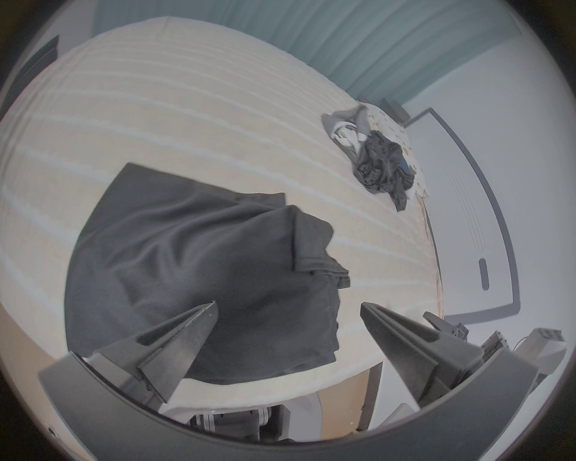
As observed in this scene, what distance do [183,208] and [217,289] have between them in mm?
90

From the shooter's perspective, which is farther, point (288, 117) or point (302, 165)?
point (288, 117)

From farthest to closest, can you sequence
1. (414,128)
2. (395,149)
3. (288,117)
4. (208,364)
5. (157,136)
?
(414,128)
(395,149)
(288,117)
(157,136)
(208,364)

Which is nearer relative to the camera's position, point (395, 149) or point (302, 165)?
point (302, 165)

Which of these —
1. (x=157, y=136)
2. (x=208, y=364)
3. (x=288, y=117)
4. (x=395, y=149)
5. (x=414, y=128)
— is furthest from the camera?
(x=414, y=128)

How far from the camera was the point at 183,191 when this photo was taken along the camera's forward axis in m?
0.151

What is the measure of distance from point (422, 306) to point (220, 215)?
27.74 inches

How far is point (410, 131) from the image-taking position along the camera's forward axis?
924 millimetres

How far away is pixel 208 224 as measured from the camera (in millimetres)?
154

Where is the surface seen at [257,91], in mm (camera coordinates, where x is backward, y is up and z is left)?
(-297, 336, 71)

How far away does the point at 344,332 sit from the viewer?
0.213 meters

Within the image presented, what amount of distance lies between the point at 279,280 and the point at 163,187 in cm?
16.8

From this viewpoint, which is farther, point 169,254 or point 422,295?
point 422,295

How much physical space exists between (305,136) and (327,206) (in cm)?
18.2

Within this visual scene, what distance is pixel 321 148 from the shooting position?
343 mm

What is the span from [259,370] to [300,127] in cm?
44.3

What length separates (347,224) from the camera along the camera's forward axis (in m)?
0.296

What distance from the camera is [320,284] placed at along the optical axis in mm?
201

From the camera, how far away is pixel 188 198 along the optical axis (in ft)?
0.495

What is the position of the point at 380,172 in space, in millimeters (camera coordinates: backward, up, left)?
(-360, 152, -248)

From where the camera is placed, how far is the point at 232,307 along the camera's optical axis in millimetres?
139

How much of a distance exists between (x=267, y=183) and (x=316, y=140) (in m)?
0.214

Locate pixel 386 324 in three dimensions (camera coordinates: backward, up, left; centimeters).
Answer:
(-6.2, -4.7, -5.0)
